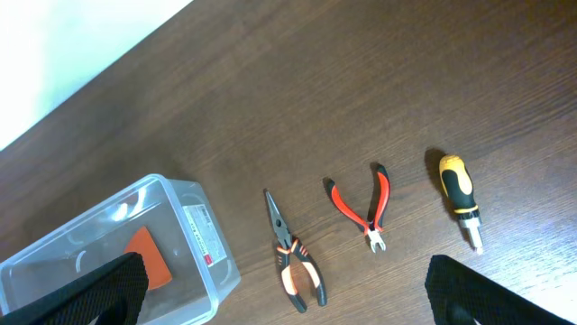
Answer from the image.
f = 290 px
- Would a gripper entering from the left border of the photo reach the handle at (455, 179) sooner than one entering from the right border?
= no
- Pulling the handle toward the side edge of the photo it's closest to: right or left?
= right
